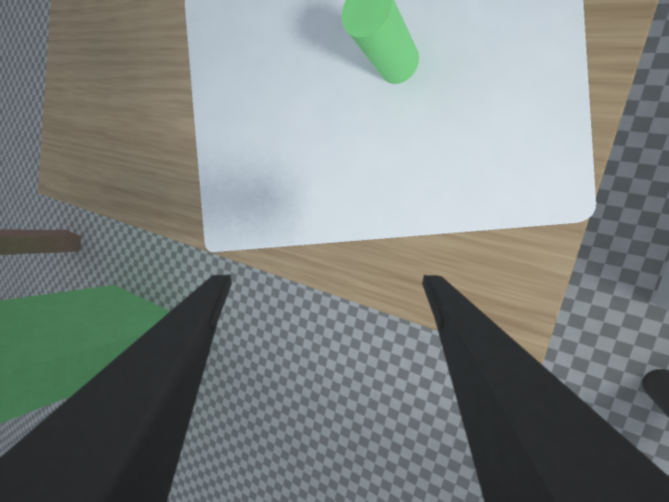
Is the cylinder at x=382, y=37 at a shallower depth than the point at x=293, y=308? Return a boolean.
True
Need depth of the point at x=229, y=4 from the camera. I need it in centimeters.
37.0
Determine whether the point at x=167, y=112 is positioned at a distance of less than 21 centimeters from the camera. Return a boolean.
False
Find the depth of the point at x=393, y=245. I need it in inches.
11.9
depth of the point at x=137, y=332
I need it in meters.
1.456
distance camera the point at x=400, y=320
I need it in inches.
47.7
